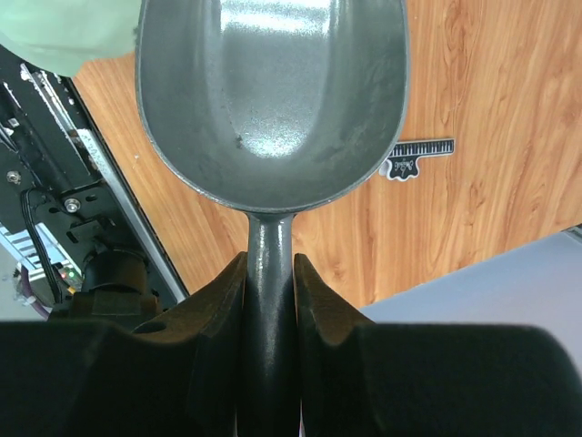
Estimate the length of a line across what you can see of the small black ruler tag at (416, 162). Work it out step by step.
Actual span ≈ 4.2 cm
Endpoints: (415, 141), (417, 177)
Span in the image = sqrt((417 - 415)^2 + (177 - 141)^2) = 36 px
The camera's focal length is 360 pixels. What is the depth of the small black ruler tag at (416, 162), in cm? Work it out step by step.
Distance from the camera = focal length * actual span / span in the image = 360 * 4.2 / 36 = 42.0 cm
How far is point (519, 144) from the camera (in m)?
0.480
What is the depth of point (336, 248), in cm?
48.9
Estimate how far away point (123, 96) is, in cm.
30.5
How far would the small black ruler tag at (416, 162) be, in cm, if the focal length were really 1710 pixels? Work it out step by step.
Distance from the camera = focal length * actual span / span in the image = 1710 * 4.2 / 36 = 199.5 cm
